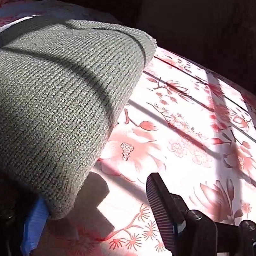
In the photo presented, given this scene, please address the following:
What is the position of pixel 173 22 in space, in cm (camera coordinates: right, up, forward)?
(42.8, 91.7, 152.4)

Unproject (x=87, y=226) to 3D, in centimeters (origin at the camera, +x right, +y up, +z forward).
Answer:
(-2.7, -7.1, 12.6)

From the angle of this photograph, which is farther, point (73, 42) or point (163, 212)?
point (73, 42)

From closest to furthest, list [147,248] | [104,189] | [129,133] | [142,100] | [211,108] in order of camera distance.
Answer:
[147,248], [104,189], [129,133], [142,100], [211,108]

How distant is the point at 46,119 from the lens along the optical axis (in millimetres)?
103

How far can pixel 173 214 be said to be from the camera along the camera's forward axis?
0.261 ft

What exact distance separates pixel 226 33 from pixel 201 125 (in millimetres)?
1483

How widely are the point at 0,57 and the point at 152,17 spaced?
1730 mm

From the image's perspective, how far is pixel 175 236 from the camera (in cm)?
6.9

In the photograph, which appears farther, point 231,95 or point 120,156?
point 231,95

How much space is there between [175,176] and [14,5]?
1305 millimetres

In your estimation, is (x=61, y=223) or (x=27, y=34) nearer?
(x=61, y=223)

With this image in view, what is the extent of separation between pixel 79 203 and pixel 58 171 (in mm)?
55

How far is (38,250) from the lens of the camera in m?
0.100

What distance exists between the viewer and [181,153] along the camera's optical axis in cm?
21.1

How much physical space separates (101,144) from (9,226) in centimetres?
7.9

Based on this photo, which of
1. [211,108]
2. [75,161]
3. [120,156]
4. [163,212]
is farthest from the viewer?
[211,108]

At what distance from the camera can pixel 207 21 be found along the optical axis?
1.416 m

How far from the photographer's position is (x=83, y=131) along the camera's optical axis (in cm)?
11.5

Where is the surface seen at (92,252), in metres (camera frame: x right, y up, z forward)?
(-0.021, -0.085, 0.112)

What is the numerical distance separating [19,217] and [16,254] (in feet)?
0.062

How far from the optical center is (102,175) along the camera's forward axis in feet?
0.531

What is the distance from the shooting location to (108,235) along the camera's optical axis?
12.5cm
